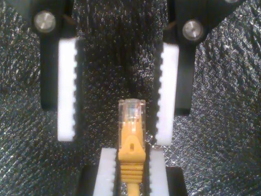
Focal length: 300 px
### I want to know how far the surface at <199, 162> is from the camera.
40.7 centimeters.

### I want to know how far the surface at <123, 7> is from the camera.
40.5 centimeters.

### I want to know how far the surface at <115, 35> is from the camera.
40.6 centimeters.

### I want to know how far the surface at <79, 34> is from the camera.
40.6 centimeters.

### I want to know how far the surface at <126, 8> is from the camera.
40.5 centimeters.

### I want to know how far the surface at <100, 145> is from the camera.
40.7 centimeters.

